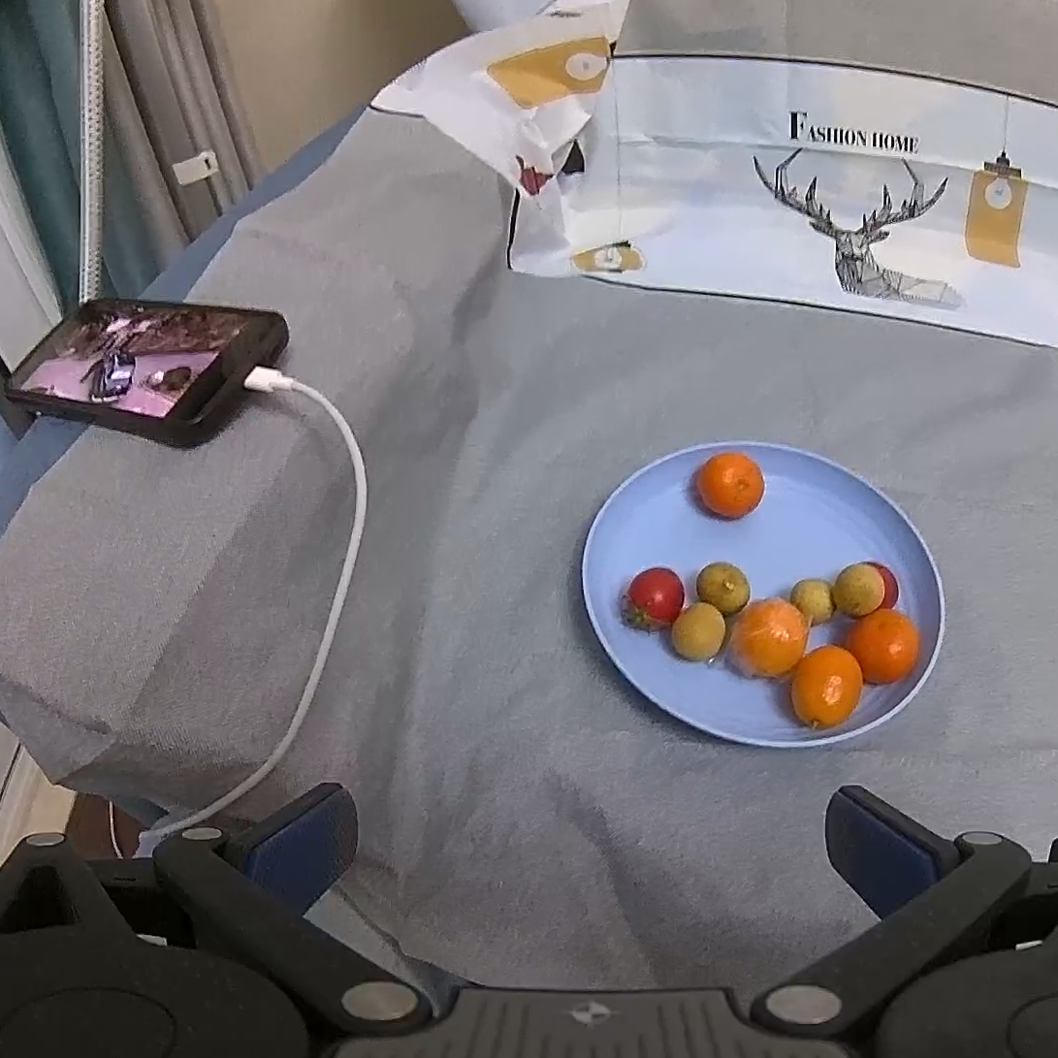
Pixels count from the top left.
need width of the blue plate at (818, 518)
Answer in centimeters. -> 19.6
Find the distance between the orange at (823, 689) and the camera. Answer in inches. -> 12.9
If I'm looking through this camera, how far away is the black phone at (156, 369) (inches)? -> 10.3
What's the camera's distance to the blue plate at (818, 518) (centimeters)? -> 40.8
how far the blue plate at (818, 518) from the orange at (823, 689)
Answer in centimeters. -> 12.5
